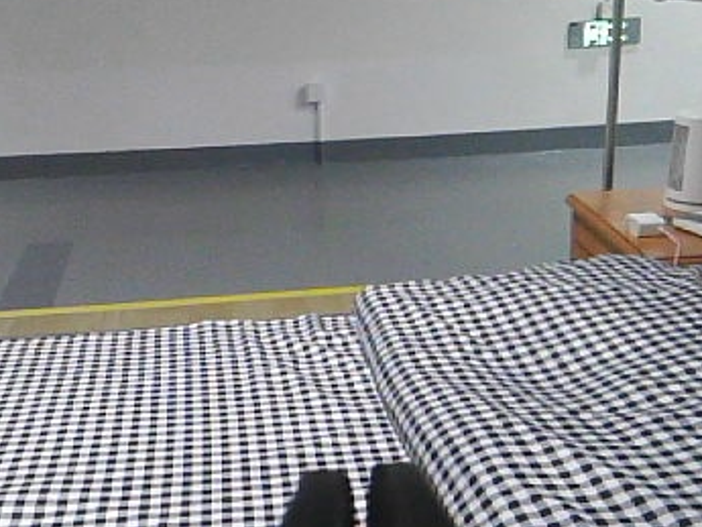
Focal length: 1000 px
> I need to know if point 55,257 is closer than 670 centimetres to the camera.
yes
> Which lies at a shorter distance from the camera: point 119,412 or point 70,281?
point 119,412
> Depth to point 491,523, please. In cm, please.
around 87 centimetres
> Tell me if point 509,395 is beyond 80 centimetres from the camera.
yes
